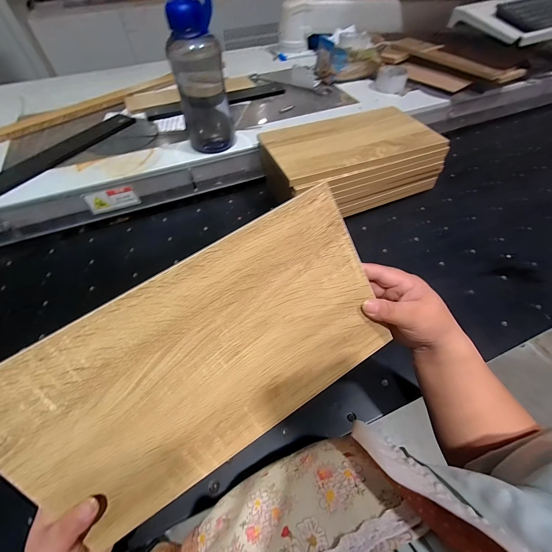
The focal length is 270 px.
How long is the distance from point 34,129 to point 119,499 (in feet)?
2.879

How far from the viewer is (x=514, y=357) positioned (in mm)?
1386

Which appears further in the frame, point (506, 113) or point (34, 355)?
point (506, 113)

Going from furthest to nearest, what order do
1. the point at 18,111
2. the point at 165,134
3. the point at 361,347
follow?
the point at 18,111 > the point at 165,134 > the point at 361,347

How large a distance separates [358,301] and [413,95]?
0.773 meters

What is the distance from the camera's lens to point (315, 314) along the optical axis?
28.2 cm

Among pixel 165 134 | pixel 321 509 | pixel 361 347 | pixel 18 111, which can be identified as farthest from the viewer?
pixel 18 111

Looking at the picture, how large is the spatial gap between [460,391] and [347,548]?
203mm

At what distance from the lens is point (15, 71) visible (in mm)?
1458

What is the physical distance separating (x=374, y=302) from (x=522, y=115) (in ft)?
3.472

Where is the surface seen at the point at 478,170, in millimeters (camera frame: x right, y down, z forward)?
(539, -280, 722)

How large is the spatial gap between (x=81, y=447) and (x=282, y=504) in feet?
0.591

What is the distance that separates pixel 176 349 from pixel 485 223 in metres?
0.686

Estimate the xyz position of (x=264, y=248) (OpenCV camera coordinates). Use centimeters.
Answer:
(-1.1, -2.6, 25.6)

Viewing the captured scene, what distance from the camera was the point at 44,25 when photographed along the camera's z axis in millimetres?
1564

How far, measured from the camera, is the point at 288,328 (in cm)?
27.6

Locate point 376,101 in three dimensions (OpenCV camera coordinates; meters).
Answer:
(0.279, -0.483, 0.756)

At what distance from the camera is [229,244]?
0.807 ft

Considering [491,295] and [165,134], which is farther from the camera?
[165,134]

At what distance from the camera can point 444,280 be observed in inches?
20.83

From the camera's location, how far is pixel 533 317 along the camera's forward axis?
0.465 metres

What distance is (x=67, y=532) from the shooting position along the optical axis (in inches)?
8.80

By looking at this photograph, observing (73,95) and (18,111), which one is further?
(73,95)
